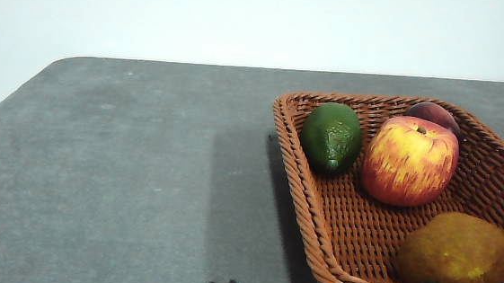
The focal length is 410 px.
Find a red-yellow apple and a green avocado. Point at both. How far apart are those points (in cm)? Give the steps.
Red-yellow apple: pixel (410, 159), depth ≈ 31.1 cm
Green avocado: pixel (332, 137), depth ≈ 35.7 cm
Difference in the image plane ≈ 5.2 cm
Depth difference = 35.7 - 31.1 = 4.6 cm
Straight-line distance = √(difference in the image plane² + depth difference²) = √(5.2² + 4.6²) = 6.9 cm
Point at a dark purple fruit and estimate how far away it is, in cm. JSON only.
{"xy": [434, 114], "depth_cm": 36.7}
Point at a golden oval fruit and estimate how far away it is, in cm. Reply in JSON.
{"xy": [452, 253], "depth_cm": 24.0}
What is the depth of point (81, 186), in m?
0.365
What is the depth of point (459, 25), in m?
0.665
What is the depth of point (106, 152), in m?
0.421
